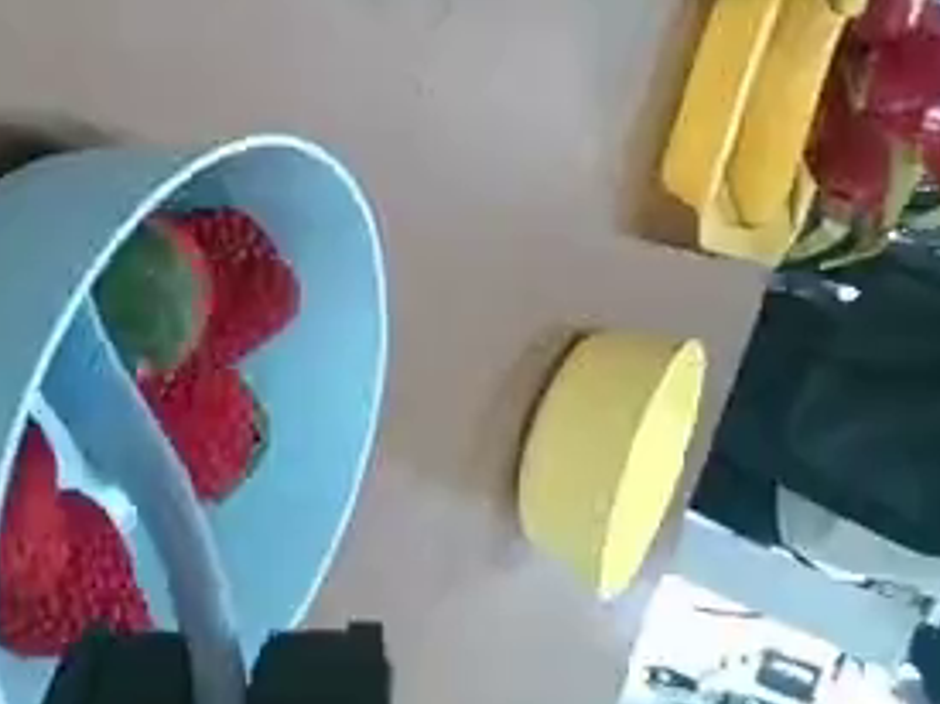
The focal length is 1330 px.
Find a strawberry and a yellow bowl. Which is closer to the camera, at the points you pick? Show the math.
Strawberry: pixel (251, 278), depth ≈ 25.5 cm
Yellow bowl: pixel (616, 415), depth ≈ 53.2 cm
Depths: 25.5 < 53.2
Closer to the camera: strawberry
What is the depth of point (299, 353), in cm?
28.6
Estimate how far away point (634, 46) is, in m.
0.528
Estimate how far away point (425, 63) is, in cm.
37.2
